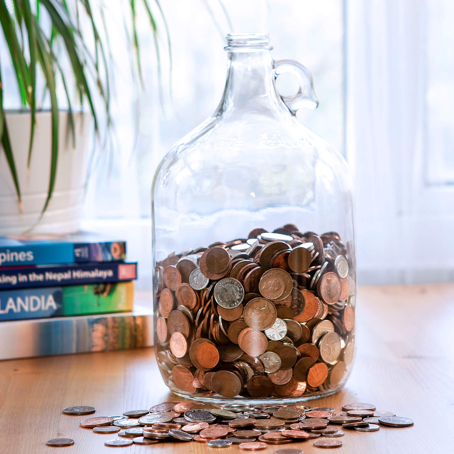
Is the width of the jug neck at pixel (249, 75) above 0.06 m? True or false? False.
Is the breadth of the glass gallon jug at pixel (253, 247) smaller than 0.08 m? True or false? False.
Tell me how wide the jug handle at pixel (304, 85) is. [metres] Just the number. 0.030
What length does the glass gallon jug at pixel (253, 247) have, in metres? Just the number. 0.291
Distance of the pile of coin on table at pixel (237, 425) from the lens, in metres? Just the number. 0.630
How long is the jug neck at pixel (249, 75), as best you can tell, in metres? Just the number. 0.063
